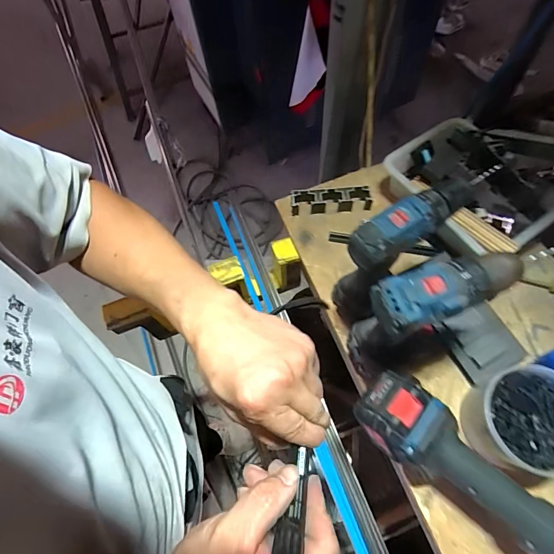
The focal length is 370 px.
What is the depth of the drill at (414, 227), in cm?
47.4
